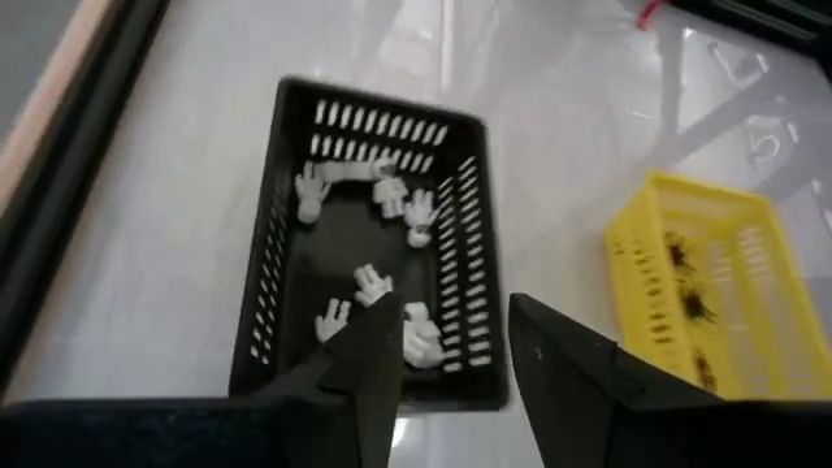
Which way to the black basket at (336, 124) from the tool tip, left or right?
I'm going with left.
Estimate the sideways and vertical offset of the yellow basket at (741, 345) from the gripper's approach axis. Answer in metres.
Shift 0.212m to the right and 0.112m down.
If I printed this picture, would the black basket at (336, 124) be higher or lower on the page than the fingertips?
In the picture, the black basket at (336, 124) appears higher than the fingertips.
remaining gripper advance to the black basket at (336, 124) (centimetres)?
About 14.4cm along the axis.
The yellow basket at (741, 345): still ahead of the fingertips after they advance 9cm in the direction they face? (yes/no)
Yes
